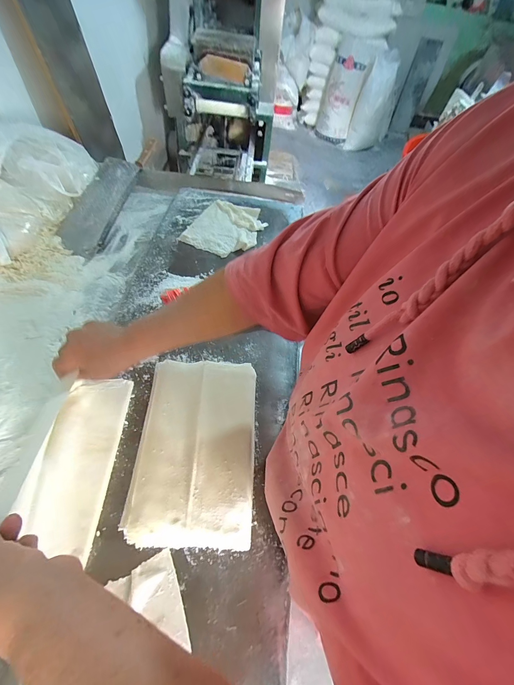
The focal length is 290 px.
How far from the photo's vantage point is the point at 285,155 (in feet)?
7.783

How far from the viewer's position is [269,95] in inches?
62.30

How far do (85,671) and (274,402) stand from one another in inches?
14.32

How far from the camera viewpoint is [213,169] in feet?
6.663

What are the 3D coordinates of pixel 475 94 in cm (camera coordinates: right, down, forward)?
(109.7, -124.3, 146.8)

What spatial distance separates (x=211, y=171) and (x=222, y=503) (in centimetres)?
217.8

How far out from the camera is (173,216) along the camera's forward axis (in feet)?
2.436

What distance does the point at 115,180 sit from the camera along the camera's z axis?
778 mm

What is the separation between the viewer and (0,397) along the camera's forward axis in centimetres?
47.3

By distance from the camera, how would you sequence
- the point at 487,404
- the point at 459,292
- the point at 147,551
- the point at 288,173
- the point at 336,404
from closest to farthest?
the point at 487,404 → the point at 459,292 → the point at 336,404 → the point at 147,551 → the point at 288,173

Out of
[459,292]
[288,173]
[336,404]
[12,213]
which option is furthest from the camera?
[288,173]

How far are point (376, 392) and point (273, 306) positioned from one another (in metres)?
0.170

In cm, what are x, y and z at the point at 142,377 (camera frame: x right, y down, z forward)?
(-19.5, 5.9, 49.8)

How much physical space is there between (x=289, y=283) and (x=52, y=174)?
709 mm

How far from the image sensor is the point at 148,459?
0.413 meters

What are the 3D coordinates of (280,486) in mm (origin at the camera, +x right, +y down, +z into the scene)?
(26, 157, 320)

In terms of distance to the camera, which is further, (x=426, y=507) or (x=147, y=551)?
(x=147, y=551)

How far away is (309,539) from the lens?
0.809 feet

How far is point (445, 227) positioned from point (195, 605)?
45.8cm

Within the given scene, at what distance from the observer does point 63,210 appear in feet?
2.316

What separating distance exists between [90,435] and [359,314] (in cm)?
40.3

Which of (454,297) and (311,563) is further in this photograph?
(311,563)

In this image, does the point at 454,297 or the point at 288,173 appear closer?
the point at 454,297
